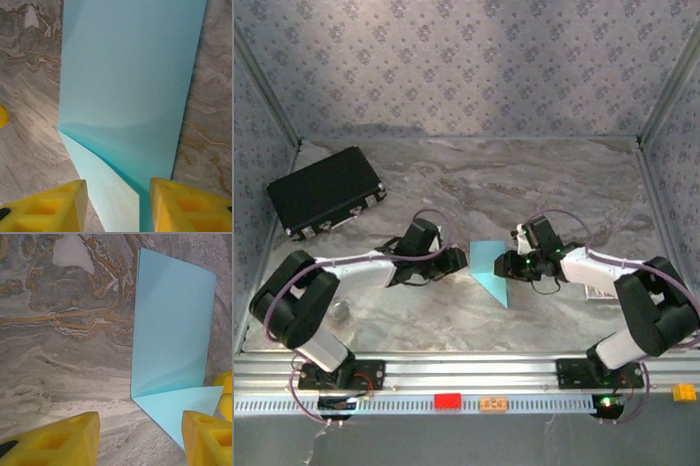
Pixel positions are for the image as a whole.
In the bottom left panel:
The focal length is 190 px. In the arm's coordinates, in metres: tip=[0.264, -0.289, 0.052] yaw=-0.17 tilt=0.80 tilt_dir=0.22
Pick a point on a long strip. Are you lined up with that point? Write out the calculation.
Long strip: at (170, 321)
Spot straight below the gripper: (100, 398)
Error right in the image ≈ 0.065 m
Error up in the image ≈ 0.048 m
Image right, in the arm's axes = (cos(yaw), sin(yaw)) = (cos(-0.17), sin(-0.17)) = (0.986, -0.169)
Image up, in the arm's axes = (-sin(yaw), cos(yaw)) = (0.169, 0.986)
Move = error right × image right + error up × image up = 0.065 × (0.986, -0.169) + 0.048 × (0.169, 0.986) = (0.072, 0.036) m
Goal = tip + move = (0.264, -0.289) + (0.072, 0.036) = (0.336, -0.253) m
Distance to move = √(0.072² + 0.036²) = 0.080 m
Lined up (within 0.02 m)? 0.080 ≥ 0.02, so no
